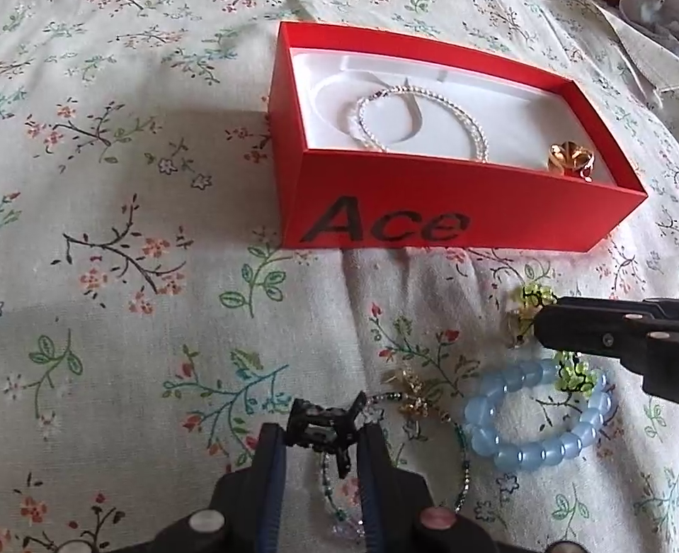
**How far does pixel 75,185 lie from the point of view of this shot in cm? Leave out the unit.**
16.9

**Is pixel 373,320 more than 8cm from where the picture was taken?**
yes

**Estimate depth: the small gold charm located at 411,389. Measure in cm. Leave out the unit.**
16.9

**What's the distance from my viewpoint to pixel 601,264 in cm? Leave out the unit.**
22.2

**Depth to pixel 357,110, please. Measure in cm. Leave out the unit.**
18.6

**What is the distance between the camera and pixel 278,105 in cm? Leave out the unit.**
18.4

